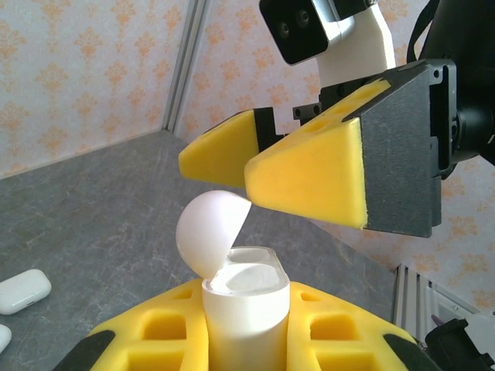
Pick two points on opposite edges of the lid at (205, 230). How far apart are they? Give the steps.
True size ≈ 2.1 cm
Opposite edges: (188, 265), (226, 191)
Size in pixels = sqrt((226 - 188)^2 + (265 - 191)^2) = 83 px
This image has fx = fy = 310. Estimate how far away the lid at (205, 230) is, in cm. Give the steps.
Distance from the camera = focal length * true size / size in pixels = 310 * 2.1 / 83 = 7.8 cm
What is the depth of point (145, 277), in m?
0.471
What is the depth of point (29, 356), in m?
0.340
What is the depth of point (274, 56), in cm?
70.1
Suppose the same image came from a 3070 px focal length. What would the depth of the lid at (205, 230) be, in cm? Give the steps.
Distance from the camera = focal length * true size / size in pixels = 3070 * 2.1 / 83 = 77.7 cm
